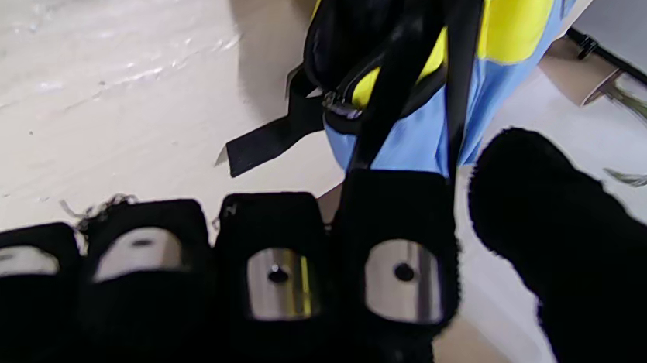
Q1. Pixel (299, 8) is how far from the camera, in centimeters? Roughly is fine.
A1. 21 centimeters.

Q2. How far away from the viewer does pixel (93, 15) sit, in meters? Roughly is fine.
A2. 0.13 meters.

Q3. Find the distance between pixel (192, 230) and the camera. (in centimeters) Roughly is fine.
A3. 7 centimeters.

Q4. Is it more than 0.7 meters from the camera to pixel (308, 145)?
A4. No.

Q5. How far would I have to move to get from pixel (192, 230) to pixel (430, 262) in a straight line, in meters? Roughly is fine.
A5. 0.04 meters.

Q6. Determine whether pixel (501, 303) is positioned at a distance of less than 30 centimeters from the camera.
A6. No.

